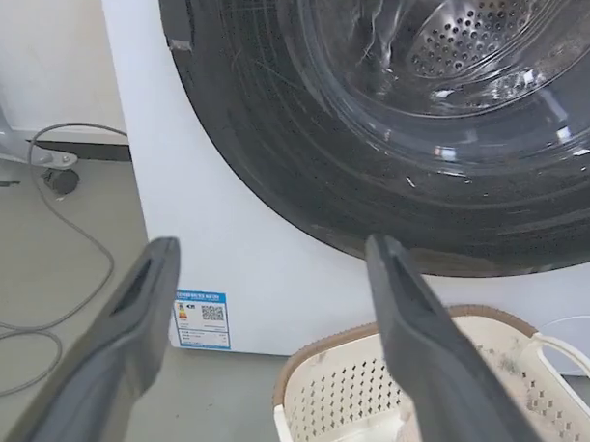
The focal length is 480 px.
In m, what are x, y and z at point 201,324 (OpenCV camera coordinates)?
(-0.120, 0.133, 0.601)

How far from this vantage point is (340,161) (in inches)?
16.71

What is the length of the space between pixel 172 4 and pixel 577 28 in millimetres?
357

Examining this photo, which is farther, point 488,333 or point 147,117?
point 488,333

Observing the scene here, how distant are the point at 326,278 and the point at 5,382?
0.47 m

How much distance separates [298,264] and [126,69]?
264mm

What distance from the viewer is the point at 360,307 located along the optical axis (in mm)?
559

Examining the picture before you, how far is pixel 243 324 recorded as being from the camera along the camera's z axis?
23.39 inches

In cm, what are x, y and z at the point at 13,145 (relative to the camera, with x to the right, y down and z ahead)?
(-61.2, -16.4, 100.4)

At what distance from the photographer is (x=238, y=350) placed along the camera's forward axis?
629 mm

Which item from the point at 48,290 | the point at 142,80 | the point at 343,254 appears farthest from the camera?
the point at 48,290

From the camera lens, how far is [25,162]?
1.01m

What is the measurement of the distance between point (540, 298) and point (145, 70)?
475mm

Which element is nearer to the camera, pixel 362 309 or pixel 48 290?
pixel 362 309

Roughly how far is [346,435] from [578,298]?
1.015 ft

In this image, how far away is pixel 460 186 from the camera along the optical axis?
0.44 m

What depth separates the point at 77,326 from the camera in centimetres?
70.2

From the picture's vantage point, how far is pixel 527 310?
543mm

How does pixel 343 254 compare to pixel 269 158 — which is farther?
pixel 343 254

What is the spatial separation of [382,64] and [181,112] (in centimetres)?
19.3

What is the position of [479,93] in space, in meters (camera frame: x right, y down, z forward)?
(0.180, -0.125, 0.465)

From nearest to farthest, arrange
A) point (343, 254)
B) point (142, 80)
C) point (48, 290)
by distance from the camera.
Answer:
point (142, 80) → point (343, 254) → point (48, 290)

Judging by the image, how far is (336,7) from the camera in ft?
1.31
